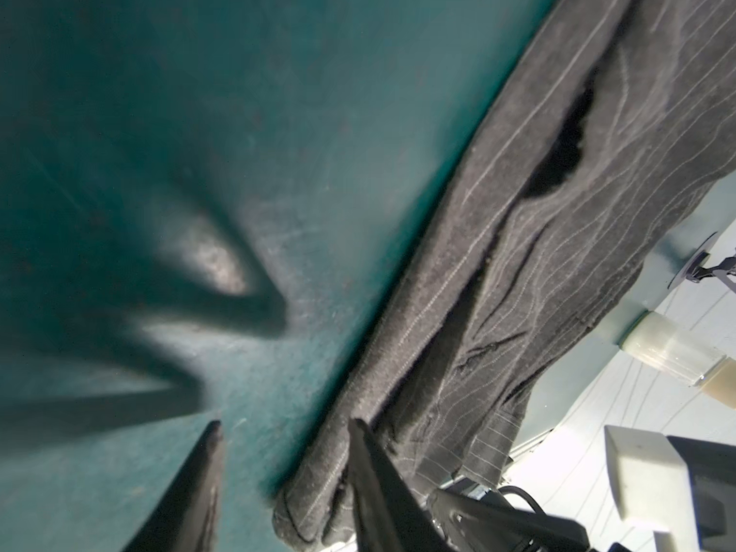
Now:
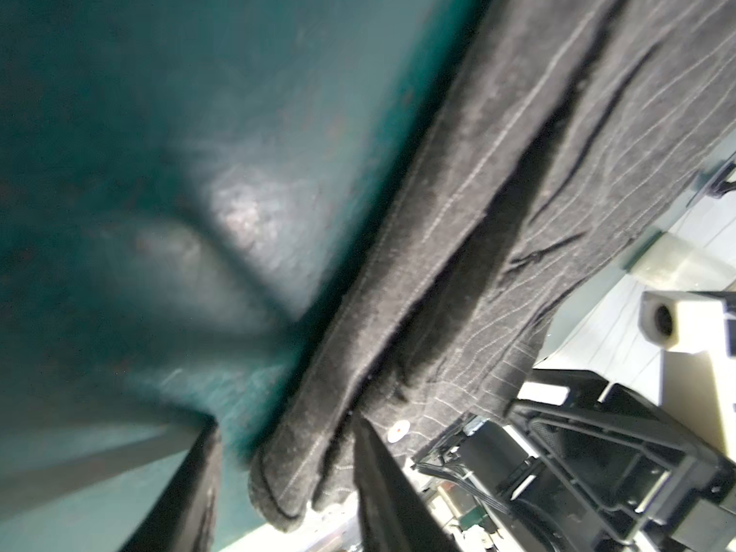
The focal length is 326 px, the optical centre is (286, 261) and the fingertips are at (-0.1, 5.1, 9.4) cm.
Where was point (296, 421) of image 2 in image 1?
[314, 463]
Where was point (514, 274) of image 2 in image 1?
[478, 358]
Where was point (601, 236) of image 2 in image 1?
[550, 329]
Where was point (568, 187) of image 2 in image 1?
[506, 302]
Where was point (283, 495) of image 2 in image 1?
[302, 522]
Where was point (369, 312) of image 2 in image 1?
[366, 387]
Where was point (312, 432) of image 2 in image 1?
[326, 471]
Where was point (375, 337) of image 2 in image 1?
[371, 403]
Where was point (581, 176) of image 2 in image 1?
[514, 295]
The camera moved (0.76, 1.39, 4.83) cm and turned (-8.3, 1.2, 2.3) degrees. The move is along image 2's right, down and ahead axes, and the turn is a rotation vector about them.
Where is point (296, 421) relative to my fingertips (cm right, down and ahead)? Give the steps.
Match in image 1: (314, 463)
Lens distortion: small, but non-square pixels can throw off triangulation
Depth by eye ≈ 9.5 cm
Right of the camera ≈ 0.3 cm
Down from the camera ≈ 4.4 cm
Offset = (right, down, depth) − fingertips = (0.3, 4.4, 9.5) − (-0.1, 5.1, 9.4) = (0.4, -0.7, 0.1) cm
If I closed now, would that point be between the fingertips? yes
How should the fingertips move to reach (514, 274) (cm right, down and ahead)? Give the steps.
Match in image 1: (478, 358)
Lens distortion: small
With the camera's turn undone = (478, 358) rotated by (8.3, -1.2, -2.3) degrees = (466, 300)
Disparity in x = 466 − 514 = -48 px
Pixels from centre = 466 − 286 = 180 px
Depth = (focal length × move right − pixels from centre × move ahead) ÷ disparity = (326 × 0.76 − 180 × 4.83) ÷ (-48) = (247.76 − 869.4) ÷ (-48) = -621.64 ÷ (-48) = 13.0 cm
Right of the camera = (x − centre x) × depth ÷ focal length = (514 − 286) × 13.0 ÷ 326 = 9.1 cm
Down from the camera = (y − centre y) × depth ÷ focal length = (274 − 261) × 13.0 ÷ 326 = 0.5 cm
Offset = (right, down, depth) − fingertips = (9.1, 0.5, 13.0) − (-0.1, 5.1, 9.4) = (9.2, -4.6, 3.6) cm
If I closed now, would that point be between the fingertips? no
